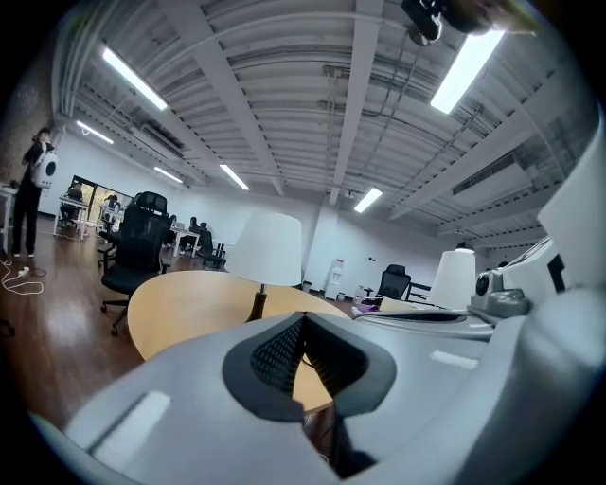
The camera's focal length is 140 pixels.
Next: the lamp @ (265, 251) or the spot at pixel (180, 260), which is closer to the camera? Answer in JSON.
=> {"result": "lamp @ (265, 251)"}
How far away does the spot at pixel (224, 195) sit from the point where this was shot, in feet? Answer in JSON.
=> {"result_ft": 15.4}
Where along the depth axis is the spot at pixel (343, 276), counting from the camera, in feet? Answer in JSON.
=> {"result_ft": 13.7}
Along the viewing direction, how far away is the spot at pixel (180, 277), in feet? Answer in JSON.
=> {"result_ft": 1.9}
